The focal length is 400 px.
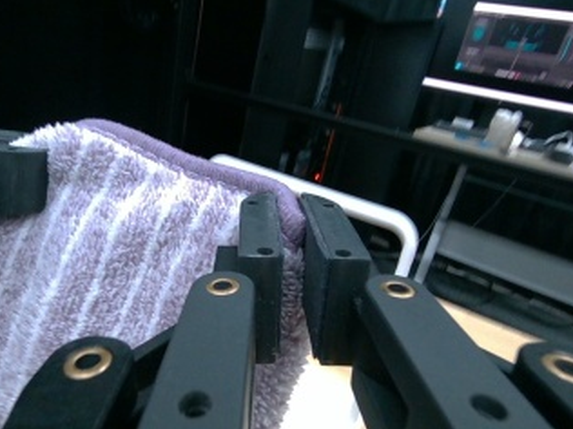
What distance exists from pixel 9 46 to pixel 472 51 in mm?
1527

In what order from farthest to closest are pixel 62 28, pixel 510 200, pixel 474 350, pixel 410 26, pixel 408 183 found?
pixel 408 183 > pixel 510 200 > pixel 410 26 > pixel 62 28 > pixel 474 350

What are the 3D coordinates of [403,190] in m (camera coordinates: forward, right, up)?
(2.120, 0.608, 0.124)

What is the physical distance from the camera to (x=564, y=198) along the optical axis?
1771 millimetres

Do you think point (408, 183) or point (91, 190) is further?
point (408, 183)

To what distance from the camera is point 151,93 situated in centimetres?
149.5

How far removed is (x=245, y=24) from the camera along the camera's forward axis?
4.560 feet

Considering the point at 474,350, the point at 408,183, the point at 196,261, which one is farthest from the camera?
the point at 408,183

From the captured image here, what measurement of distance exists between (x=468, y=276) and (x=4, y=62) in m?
2.180

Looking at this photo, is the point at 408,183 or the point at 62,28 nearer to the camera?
the point at 62,28

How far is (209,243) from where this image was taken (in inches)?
4.88

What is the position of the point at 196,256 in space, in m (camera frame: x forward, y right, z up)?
(0.125, -0.029, -0.013)

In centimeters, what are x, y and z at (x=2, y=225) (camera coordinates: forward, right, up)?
(12.9, -9.9, -0.4)

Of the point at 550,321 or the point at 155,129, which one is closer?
the point at 155,129

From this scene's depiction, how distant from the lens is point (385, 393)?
6.9 cm

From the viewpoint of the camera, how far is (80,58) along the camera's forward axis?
1233 mm

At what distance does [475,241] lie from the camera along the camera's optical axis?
1.648 m

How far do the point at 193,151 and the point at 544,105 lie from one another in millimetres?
1314

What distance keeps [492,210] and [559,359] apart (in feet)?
6.610

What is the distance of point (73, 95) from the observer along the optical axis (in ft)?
4.105

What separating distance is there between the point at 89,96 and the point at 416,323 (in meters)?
1.482

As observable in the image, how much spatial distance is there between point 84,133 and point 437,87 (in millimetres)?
1634

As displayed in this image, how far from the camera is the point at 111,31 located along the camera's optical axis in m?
1.281
